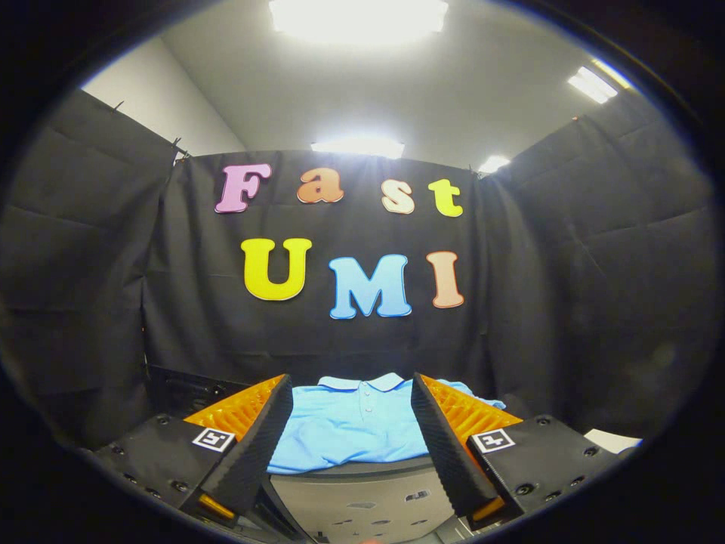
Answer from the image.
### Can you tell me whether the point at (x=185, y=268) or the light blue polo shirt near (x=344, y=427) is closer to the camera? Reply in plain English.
Between the light blue polo shirt near (x=344, y=427) and the point at (x=185, y=268), the nearer to the camera turns out to be the light blue polo shirt near (x=344, y=427).

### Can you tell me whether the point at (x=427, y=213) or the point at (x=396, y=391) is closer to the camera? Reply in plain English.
Between the point at (x=396, y=391) and the point at (x=427, y=213), the nearer to the camera turns out to be the point at (x=396, y=391).

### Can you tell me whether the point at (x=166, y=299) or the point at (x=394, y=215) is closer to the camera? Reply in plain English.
Between the point at (x=394, y=215) and the point at (x=166, y=299), the nearer to the camera turns out to be the point at (x=166, y=299).

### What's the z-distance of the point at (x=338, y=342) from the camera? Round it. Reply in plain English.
The point at (x=338, y=342) appears at a camera distance of 101 cm.

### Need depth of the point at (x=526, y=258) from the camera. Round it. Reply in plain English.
The depth of the point at (x=526, y=258) is 94 cm.

